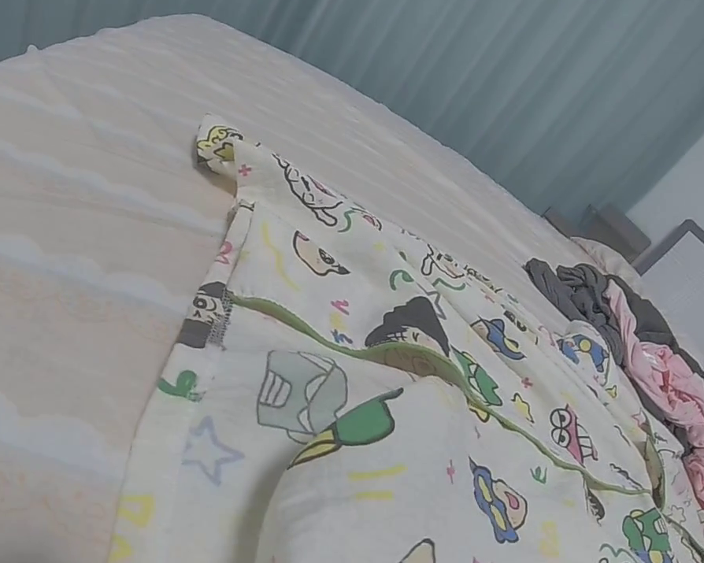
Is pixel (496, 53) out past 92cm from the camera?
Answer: Yes
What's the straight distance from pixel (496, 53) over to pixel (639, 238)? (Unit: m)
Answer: Around 1.091m
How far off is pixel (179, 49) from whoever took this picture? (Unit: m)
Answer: Around 0.556m
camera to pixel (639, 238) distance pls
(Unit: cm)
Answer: Around 182.8cm
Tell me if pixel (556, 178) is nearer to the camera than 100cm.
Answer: No
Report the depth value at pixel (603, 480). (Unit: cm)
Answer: Around 23.0cm
